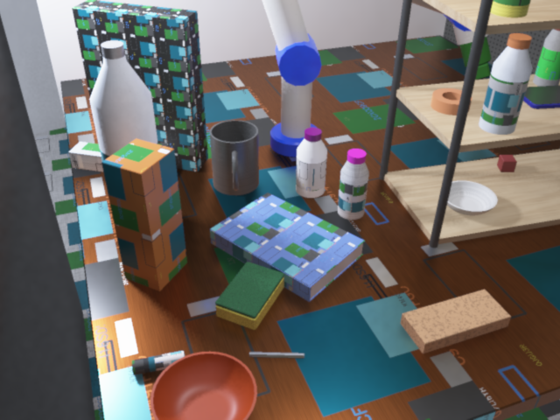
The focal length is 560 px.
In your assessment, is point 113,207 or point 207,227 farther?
point 207,227

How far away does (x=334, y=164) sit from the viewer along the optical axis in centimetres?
112.6

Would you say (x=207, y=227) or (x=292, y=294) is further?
(x=207, y=227)

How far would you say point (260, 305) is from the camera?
76.6 cm

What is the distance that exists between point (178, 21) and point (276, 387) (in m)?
0.603

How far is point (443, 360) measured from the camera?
2.393ft

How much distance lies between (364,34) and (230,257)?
1044 mm

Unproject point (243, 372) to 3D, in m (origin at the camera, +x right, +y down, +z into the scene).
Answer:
(-0.044, 0.196, 0.677)

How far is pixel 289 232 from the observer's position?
89.8 cm

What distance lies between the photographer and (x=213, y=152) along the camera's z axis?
39.39 inches

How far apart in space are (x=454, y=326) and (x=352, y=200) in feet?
0.946

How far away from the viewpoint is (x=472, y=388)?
0.695 metres

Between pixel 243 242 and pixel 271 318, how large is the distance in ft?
0.464

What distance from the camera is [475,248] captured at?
0.916 m

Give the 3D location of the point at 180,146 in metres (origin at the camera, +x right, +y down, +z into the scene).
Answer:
(-0.190, -0.121, 1.073)

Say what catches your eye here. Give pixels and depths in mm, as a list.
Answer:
- sponge (249,295): 783 mm
- book (288,244): 873 mm
- box (158,65): 986 mm

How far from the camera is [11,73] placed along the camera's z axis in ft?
4.329
